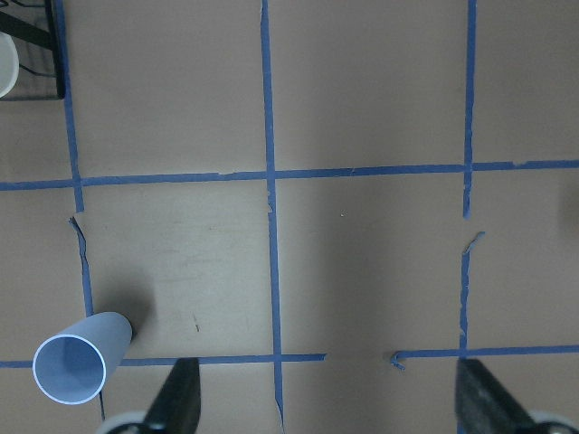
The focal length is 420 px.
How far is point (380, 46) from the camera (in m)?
0.495
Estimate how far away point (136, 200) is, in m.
0.523
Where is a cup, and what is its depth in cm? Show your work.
Pixel: (75, 361)
Opposite edges: (68, 328), (102, 386)
Span in the image = sqrt((102 - 68)**2 + (386 - 328)**2) = 67 px
Actual span ~ 7.7 cm
Distance = focal length * actual span / span in the image = 420 * 7.7 / 67 = 48.3 cm
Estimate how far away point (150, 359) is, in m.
0.553
